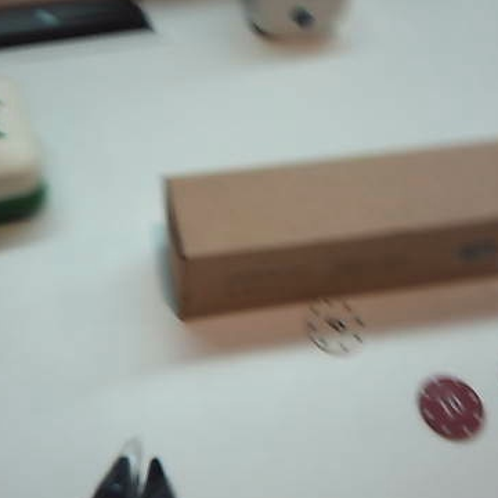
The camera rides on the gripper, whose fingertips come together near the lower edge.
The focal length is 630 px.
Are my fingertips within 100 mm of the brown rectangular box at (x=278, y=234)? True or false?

False

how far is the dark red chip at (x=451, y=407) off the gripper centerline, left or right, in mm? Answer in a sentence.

Compared with the fingertips, the dark red chip at (x=451, y=407) sits off to the side by 161 mm right.

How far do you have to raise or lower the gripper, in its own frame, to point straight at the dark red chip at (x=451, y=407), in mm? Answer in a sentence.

The gripper's vertical error to the dark red chip at (x=451, y=407), expressed in its own frame, is 198 mm down.

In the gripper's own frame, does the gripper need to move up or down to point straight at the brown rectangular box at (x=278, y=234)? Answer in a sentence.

In the gripper's own frame, pointing straight at the brown rectangular box at (x=278, y=234) requires the gripper to move down.

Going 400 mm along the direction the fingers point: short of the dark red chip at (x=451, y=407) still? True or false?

False

